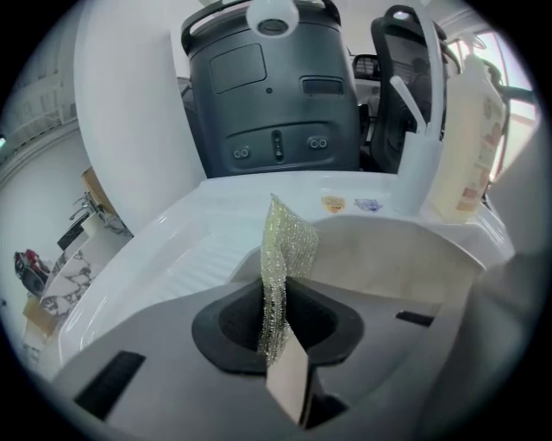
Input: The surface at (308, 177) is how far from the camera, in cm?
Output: approx. 24.1 cm
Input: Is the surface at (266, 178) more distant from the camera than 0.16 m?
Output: yes
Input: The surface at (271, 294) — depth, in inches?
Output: approx. 3.7 in
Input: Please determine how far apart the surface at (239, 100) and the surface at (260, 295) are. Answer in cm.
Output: approx. 43.9 cm
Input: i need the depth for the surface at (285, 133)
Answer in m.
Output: approx. 0.327 m
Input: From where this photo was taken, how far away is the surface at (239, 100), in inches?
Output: approx. 11.1 in
